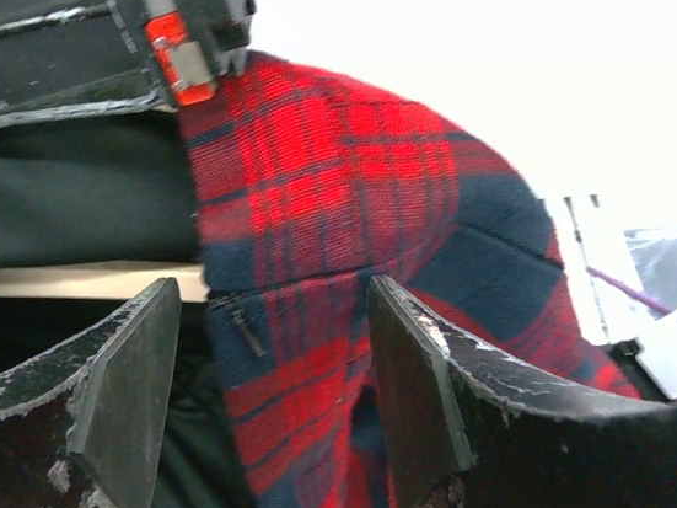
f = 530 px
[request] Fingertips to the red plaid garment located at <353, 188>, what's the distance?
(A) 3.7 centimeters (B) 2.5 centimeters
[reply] (A) 3.7 centimeters
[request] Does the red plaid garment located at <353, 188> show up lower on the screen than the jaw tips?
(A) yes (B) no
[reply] (B) no
